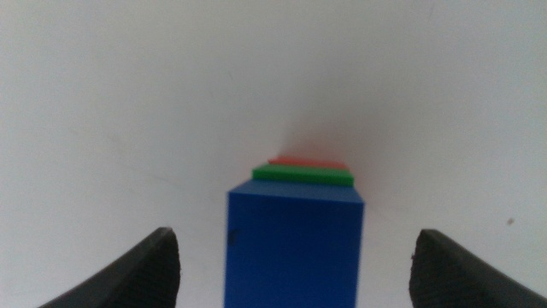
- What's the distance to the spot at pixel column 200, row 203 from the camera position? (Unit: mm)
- Estimated at 284 millimeters.
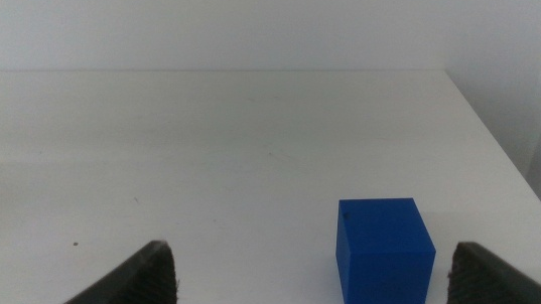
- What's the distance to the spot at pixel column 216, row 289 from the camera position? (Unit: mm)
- Estimated at 304 millimeters.
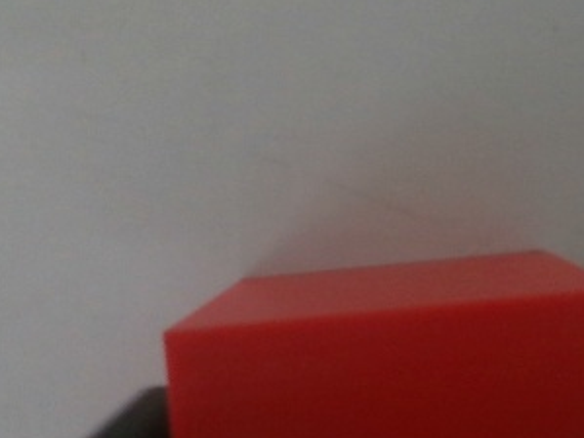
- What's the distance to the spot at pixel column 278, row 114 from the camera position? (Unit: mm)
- Estimated at 148 millimeters.
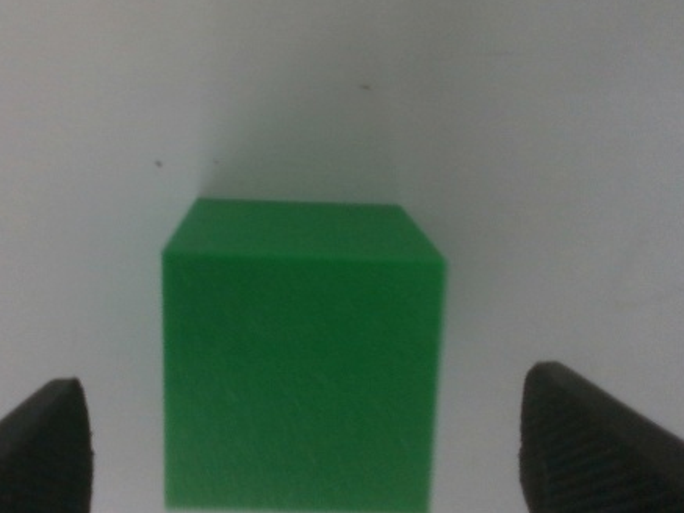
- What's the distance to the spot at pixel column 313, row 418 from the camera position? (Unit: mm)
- Estimated at 130 millimeters.
